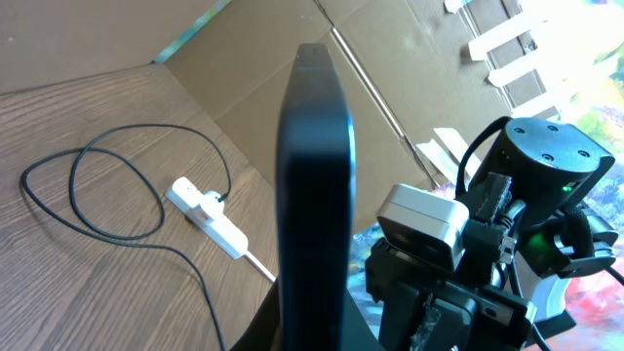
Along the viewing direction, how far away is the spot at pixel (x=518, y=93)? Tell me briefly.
Roughly 0.916 m from the viewpoint.
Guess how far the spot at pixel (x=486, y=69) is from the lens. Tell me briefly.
About 0.891 m.
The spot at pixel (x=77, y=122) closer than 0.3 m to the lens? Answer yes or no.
No
